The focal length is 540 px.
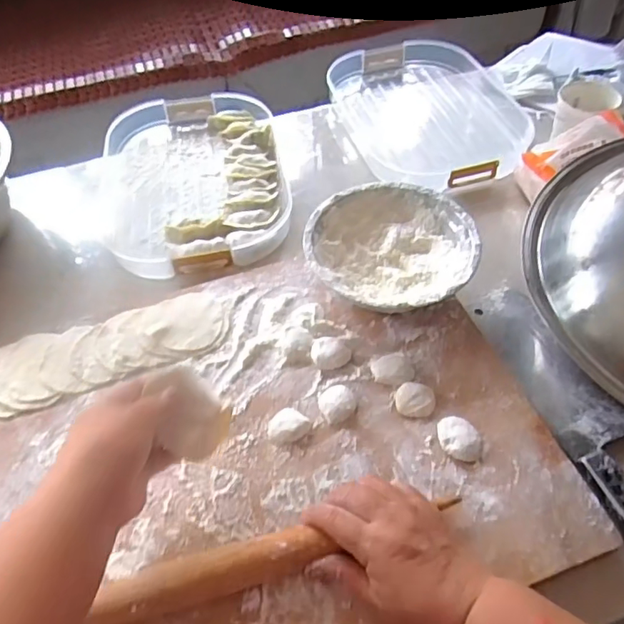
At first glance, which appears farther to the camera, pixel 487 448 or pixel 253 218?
pixel 253 218

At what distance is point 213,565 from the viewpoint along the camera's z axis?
1.190 feet

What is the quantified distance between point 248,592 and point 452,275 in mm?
317

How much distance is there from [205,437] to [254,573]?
0.10 metres

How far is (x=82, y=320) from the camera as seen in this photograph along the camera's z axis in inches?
20.99

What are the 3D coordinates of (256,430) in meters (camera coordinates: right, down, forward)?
(-0.047, 0.100, 0.455)

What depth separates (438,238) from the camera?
54.4 centimetres

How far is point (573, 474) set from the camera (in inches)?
16.50

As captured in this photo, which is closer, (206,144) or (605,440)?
(605,440)

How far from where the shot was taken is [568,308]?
1.510 ft

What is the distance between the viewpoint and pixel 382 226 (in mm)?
557

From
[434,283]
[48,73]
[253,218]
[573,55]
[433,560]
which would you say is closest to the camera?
[433,560]

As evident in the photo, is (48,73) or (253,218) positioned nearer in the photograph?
(253,218)

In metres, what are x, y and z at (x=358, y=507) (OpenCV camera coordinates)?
(0.032, 0.133, 0.366)

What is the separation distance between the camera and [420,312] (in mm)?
523

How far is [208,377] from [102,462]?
0.17 meters

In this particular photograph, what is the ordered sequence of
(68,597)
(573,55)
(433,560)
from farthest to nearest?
1. (573,55)
2. (433,560)
3. (68,597)

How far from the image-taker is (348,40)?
1043mm

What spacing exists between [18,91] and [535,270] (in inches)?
37.28

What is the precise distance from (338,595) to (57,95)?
96.0cm

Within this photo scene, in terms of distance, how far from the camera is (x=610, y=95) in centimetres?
63.0

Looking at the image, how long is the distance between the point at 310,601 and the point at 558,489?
0.673 feet

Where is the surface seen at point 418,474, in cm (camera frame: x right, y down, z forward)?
(8.5, 12.9, 42.7)
